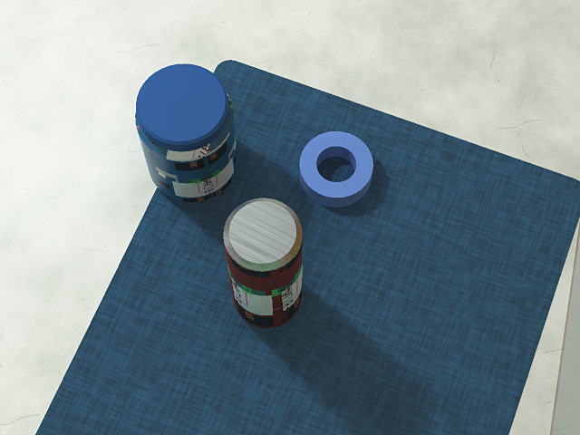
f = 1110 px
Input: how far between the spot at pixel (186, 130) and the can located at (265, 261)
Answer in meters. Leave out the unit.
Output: 0.131
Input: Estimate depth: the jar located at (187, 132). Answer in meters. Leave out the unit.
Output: 0.803
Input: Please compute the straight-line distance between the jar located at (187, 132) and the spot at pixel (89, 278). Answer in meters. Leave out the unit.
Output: 0.152
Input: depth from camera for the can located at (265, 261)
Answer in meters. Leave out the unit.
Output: 0.731
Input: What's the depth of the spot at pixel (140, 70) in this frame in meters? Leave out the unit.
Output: 0.943
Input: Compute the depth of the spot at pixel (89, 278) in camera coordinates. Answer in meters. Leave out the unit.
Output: 0.869
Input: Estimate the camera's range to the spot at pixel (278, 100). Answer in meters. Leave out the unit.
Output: 0.930
